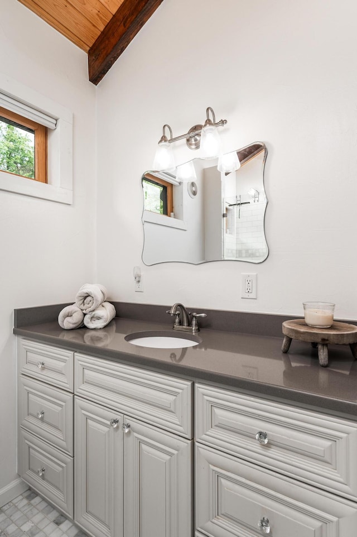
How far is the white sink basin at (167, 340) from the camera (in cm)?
148.3
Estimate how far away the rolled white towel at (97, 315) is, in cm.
159.6
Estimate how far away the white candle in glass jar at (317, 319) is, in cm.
100.6
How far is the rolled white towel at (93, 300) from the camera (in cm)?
160.3
